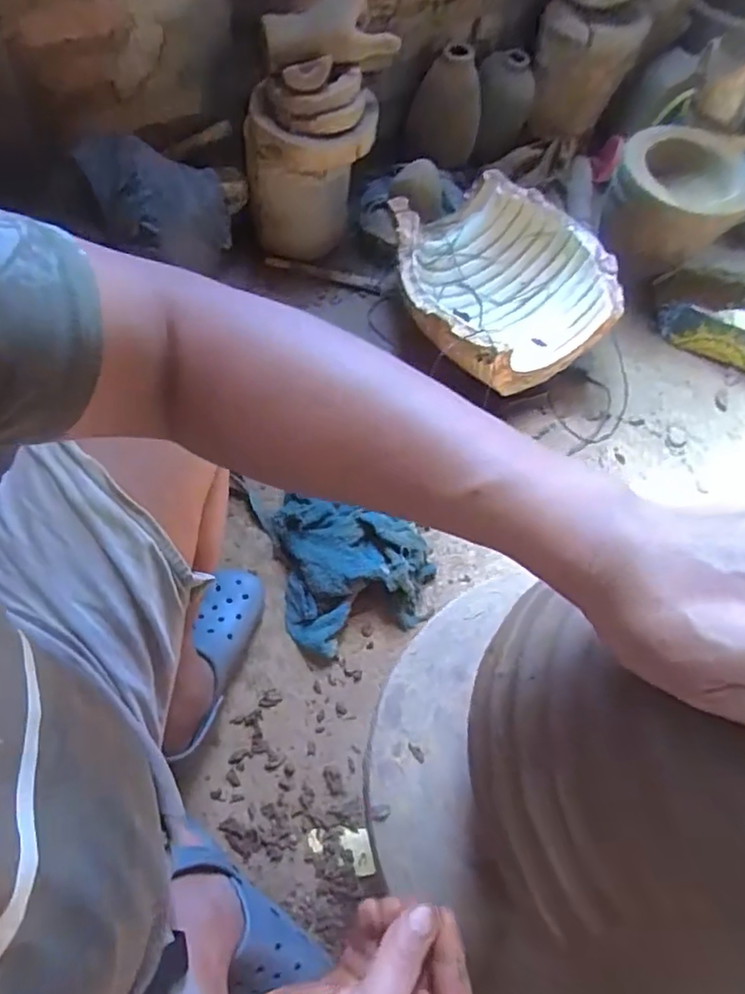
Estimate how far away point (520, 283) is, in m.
0.894
